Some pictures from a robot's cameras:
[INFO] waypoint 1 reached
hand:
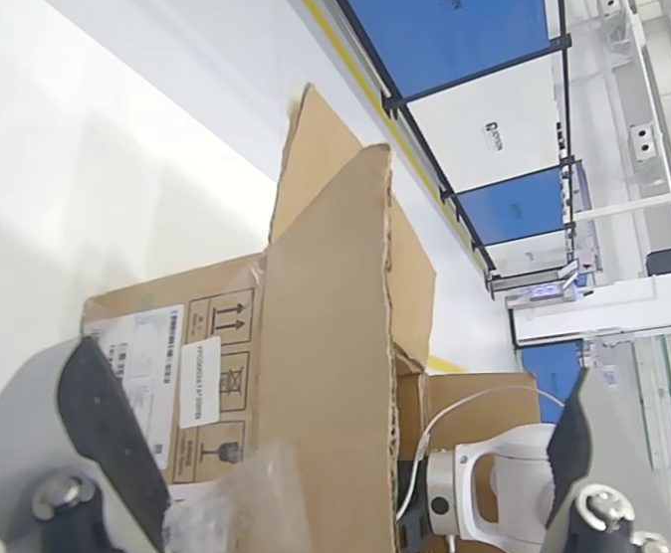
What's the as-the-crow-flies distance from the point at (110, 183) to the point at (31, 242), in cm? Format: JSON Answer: {"result_cm": 9.2}
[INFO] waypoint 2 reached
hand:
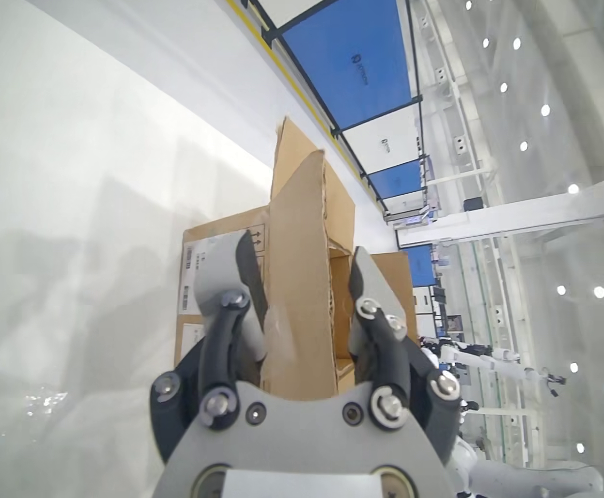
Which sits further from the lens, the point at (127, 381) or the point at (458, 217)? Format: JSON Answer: {"result": "point at (458, 217)"}
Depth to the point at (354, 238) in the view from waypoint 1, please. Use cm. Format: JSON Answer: {"result_cm": 18.9}
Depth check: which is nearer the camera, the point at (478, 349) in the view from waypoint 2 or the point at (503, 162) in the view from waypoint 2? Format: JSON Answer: {"result": "point at (478, 349) in the view from waypoint 2"}
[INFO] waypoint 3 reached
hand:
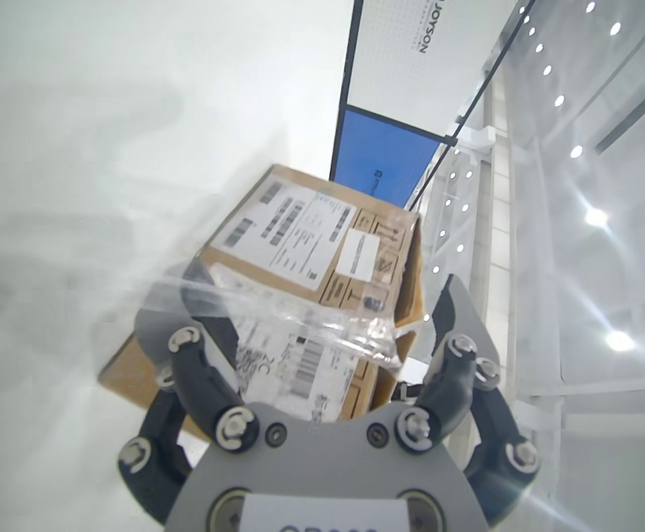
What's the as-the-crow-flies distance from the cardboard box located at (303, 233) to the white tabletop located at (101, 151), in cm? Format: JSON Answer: {"result_cm": 14.0}
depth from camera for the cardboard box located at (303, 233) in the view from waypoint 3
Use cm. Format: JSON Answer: {"result_cm": 21.4}
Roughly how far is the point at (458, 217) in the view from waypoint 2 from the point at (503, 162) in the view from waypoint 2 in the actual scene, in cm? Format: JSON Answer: {"result_cm": 195.0}
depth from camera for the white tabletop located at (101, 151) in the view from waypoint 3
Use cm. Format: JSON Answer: {"result_cm": 9.9}
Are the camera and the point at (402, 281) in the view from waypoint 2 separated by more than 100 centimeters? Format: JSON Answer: {"result": false}
